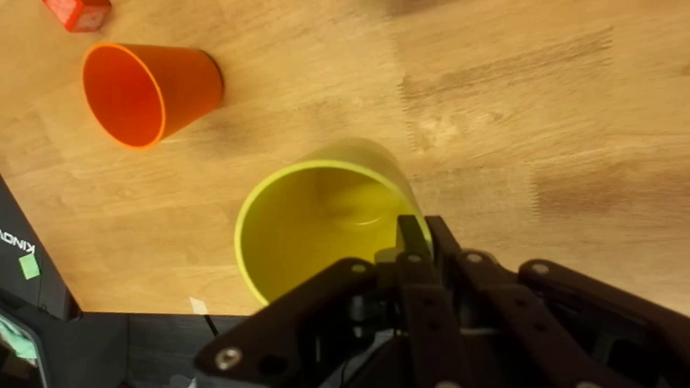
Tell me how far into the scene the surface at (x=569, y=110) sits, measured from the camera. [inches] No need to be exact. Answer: 10
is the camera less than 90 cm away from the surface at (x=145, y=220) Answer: Yes.
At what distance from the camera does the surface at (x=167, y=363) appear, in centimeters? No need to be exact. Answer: 192
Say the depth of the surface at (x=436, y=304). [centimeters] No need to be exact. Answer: 10
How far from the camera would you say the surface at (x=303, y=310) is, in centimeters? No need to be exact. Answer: 10
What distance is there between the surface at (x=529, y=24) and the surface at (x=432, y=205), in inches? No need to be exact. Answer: 6
